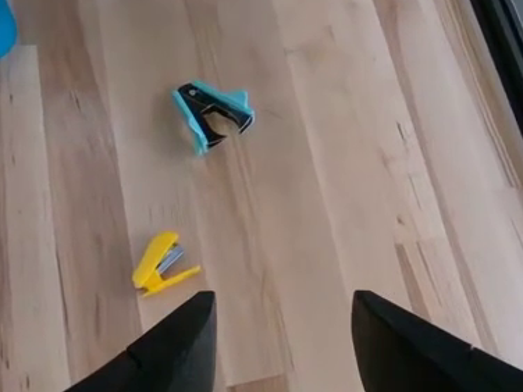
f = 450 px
Of the gripper's left or right sides in the wrist camera view, which one has the yellow stapler?
left
If the camera were rotated 180 degrees about its viewing axis, would the yellow stapler appear to the right of the gripper?
yes
